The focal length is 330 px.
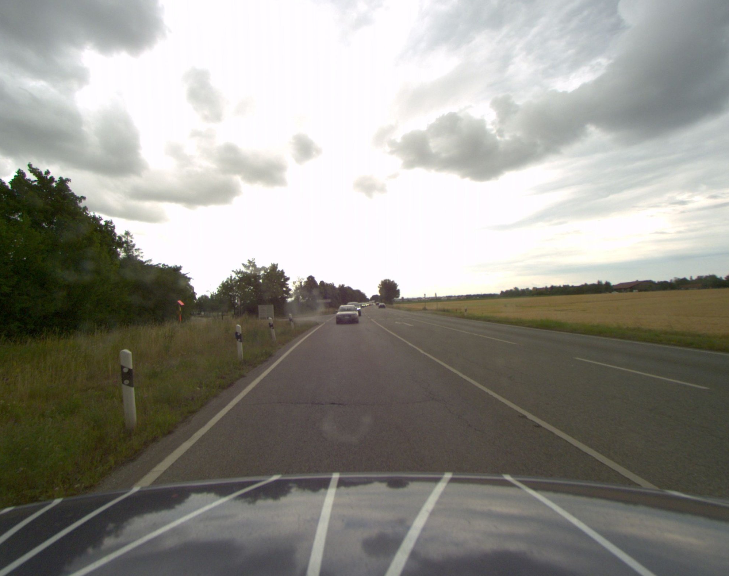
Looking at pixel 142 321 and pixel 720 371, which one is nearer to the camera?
pixel 720 371

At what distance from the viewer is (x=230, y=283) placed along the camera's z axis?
186ft

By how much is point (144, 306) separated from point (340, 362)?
57.5 feet

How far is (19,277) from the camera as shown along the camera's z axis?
483 inches

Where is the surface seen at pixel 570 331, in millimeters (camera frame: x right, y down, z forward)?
(9195, 2009, 15831)

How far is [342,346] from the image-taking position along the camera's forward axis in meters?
12.4

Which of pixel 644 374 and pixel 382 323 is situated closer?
pixel 644 374

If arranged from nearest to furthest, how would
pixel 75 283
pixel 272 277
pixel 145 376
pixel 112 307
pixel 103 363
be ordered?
pixel 145 376 → pixel 103 363 → pixel 75 283 → pixel 112 307 → pixel 272 277

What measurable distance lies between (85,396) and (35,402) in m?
0.82

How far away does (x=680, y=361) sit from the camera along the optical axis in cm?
894

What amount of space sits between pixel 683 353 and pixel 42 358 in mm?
18105

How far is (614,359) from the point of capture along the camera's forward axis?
366 inches

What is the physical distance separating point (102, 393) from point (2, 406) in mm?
1634

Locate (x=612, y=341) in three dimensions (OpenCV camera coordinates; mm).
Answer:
(8924, 1998, 12819)

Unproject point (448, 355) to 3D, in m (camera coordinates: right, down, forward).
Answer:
(2.46, 2.04, 10.10)

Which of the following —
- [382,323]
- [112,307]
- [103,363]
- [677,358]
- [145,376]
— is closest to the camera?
[145,376]

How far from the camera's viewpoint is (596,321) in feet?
71.2

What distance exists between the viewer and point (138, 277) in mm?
21676

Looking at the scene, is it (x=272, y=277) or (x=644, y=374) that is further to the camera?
(x=272, y=277)

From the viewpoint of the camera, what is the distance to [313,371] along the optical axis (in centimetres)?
806

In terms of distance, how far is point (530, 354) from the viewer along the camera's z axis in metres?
10.2

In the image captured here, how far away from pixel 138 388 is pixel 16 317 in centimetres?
1091

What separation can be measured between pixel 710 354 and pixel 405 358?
27.0 ft
